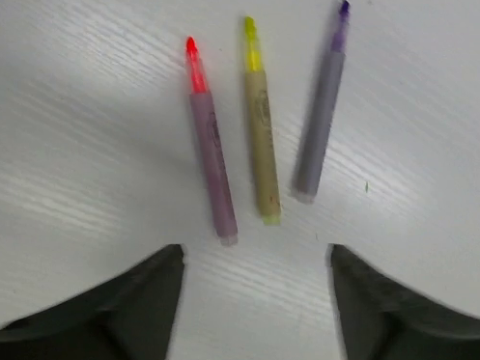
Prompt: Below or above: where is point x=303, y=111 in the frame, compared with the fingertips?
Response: Above.

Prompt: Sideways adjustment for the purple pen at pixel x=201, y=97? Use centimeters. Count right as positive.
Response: -2.8

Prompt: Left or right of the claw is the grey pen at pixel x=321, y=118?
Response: right

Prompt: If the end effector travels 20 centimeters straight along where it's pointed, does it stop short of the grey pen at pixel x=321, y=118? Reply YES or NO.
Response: NO.

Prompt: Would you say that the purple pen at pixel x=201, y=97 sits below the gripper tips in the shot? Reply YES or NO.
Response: NO.

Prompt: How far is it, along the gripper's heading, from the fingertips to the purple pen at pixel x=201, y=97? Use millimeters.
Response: 76

